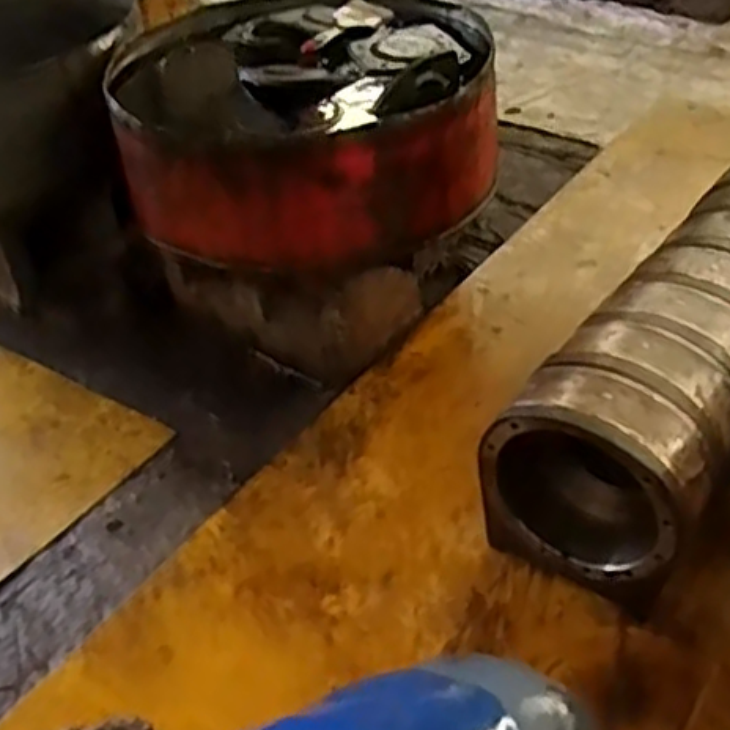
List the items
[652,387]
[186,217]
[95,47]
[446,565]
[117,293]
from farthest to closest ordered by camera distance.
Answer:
[117,293] → [95,47] → [186,217] → [446,565] → [652,387]

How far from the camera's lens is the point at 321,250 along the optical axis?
1.19 metres

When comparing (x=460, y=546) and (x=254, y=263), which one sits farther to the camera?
(x=254, y=263)

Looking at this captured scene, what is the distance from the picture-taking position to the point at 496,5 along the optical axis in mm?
2399

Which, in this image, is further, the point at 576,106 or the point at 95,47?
the point at 576,106

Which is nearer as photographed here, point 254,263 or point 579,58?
point 254,263

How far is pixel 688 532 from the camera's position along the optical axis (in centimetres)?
89.6

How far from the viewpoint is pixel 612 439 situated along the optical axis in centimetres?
88.9

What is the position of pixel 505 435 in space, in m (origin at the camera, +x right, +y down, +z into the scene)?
(0.145, 0.072, 0.959)

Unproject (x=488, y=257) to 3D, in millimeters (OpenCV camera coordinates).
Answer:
(204, -178, 1535)

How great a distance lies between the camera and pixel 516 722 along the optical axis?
37.9 centimetres

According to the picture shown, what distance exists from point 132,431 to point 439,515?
0.44 metres

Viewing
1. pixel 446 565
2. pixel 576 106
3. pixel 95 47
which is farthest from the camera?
pixel 576 106

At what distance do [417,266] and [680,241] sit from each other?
47.2cm

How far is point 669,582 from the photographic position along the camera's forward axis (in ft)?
3.35

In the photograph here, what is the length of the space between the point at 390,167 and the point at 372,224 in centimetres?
7.8

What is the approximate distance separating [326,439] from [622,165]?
0.88 metres

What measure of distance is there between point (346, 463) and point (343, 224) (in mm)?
303

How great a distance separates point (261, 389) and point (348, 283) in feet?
0.65

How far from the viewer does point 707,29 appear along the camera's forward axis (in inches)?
89.03

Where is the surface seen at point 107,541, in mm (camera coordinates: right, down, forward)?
(-306, 211, 1119)

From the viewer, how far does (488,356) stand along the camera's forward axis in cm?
134.4

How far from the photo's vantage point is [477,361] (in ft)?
4.39
